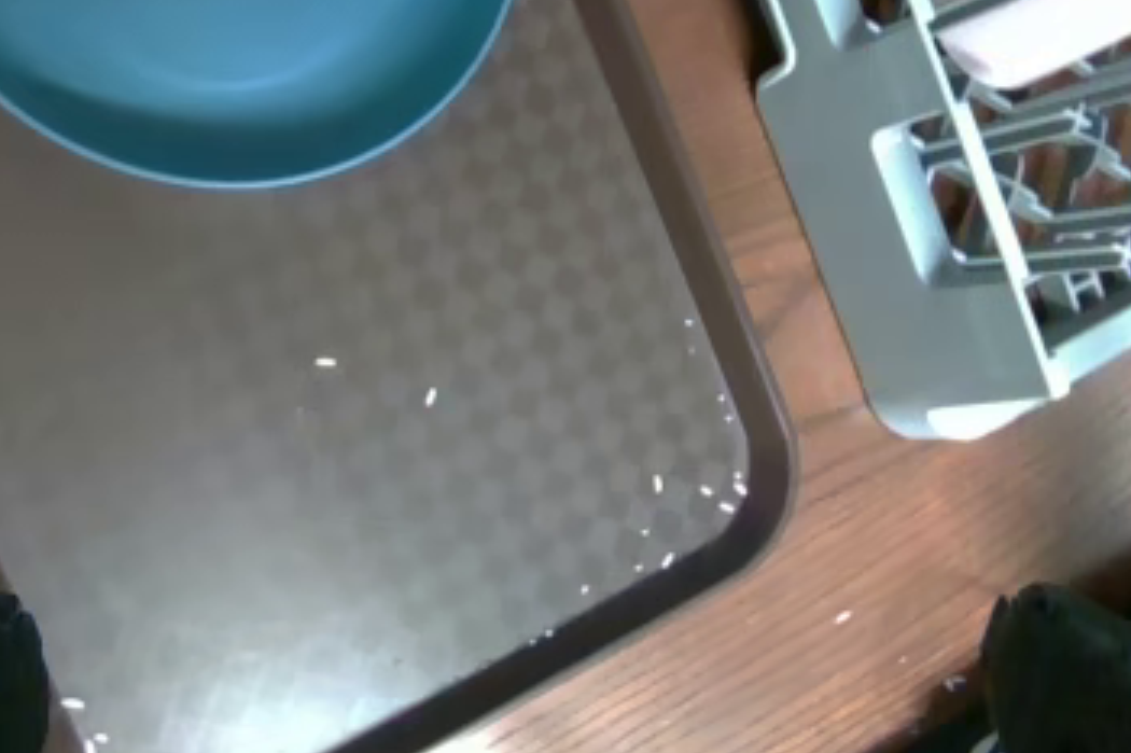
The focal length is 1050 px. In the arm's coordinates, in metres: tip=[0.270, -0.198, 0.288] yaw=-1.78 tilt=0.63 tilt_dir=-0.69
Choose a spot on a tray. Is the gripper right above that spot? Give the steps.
Tray: pixel (340, 431)
Where the gripper would land: (236, 439)
Gap right in the picture ~ 0.036 m
Gap up in the picture ~ 0.003 m
Picture right, in the arm's axes = (cos(yaw), sin(yaw)) = (cos(-1.78), sin(-1.78)) = (-0.208, -0.978)
Picture up, in the arm's axes = (-sin(yaw), cos(yaw)) = (0.978, -0.208)
Move = gap right * picture right + gap up * picture up = 0.036 * (-0.208, -0.978) + 0.003 * (0.978, -0.208) = (-0.005, -0.036) m
Goal = tip + move = (0.270, -0.198) + (-0.005, -0.036) = (0.265, -0.234) m
Length of the move = sqrt((-0.005)**2 + (-0.036)**2) = 0.036 m
Lined up (within 0.02 m)? 0.036 >= 0.02, so no
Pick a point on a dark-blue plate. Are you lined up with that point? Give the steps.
Dark-blue plate: pixel (218, 66)
Where the gripper would land: (236, 439)
Gap right in the picture ~ -0.012 m
Gap up in the picture ~ 0.132 m
Picture right, in the arm's axes = (cos(yaw), sin(yaw)) = (cos(-1.78), sin(-1.78)) = (-0.208, -0.978)
Picture up, in the arm's axes = (-sin(yaw), cos(yaw)) = (0.978, -0.208)
Move = gap right * picture right + gap up * picture up = -0.012 * (-0.208, -0.978) + 0.132 * (0.978, -0.208) = (0.132, -0.016) m
Goal = tip + move = (0.270, -0.198) + (0.132, -0.016) = (0.402, -0.214) m
Length of the move = sqrt(0.132**2 + (-0.016)**2) = 0.133 m
Lined up (within 0.02 m)? 0.133 >= 0.02, so no
